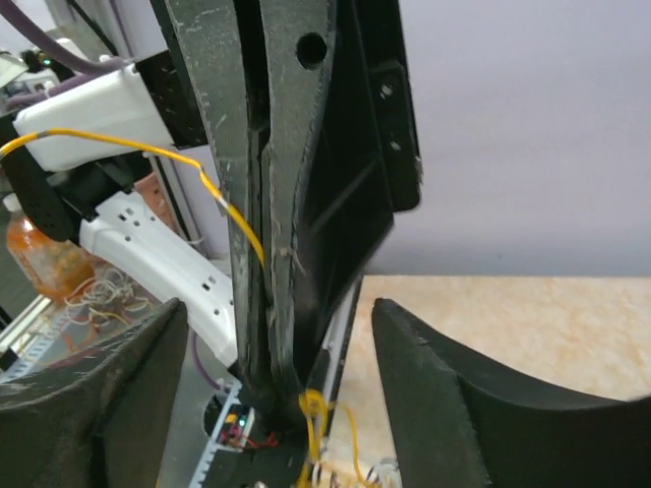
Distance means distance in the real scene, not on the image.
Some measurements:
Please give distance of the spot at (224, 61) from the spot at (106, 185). 0.341 m
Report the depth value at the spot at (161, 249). 0.411 m
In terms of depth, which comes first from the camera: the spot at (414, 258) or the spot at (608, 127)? The spot at (608, 127)
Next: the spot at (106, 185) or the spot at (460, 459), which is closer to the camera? The spot at (460, 459)
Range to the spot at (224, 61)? 0.113 m
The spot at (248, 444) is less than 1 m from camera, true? Yes
